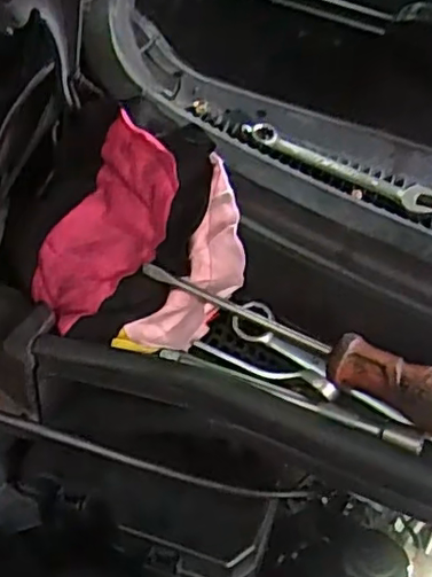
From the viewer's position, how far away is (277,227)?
0.39 metres

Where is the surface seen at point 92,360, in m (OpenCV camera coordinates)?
(-0.070, 0.041, 0.391)

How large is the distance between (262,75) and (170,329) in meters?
0.24

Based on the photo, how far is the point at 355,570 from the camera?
0.51 m

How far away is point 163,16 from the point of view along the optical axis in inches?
22.53

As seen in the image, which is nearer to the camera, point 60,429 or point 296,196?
point 296,196

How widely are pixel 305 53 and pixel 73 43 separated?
0.552ft

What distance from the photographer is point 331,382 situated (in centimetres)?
34.9

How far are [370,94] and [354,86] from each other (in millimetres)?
13

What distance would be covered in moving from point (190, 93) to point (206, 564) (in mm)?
344

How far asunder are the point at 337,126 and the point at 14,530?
41.1 centimetres

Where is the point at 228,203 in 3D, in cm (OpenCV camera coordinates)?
(0.7, -4.6, 39.1)

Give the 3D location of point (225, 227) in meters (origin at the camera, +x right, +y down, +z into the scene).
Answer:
(0.005, -0.033, 0.389)

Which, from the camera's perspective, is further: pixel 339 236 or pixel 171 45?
pixel 171 45

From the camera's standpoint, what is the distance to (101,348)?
393 mm

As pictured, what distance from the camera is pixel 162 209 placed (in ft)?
1.37

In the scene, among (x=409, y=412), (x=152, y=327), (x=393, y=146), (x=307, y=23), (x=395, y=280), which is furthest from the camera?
(x=307, y=23)

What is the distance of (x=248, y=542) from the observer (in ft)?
1.68

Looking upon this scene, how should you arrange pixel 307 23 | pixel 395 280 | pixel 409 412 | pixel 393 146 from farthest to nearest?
pixel 307 23 > pixel 393 146 > pixel 395 280 > pixel 409 412

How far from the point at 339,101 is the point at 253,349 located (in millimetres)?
220

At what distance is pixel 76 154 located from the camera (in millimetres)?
484

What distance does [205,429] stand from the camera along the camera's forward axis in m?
0.38
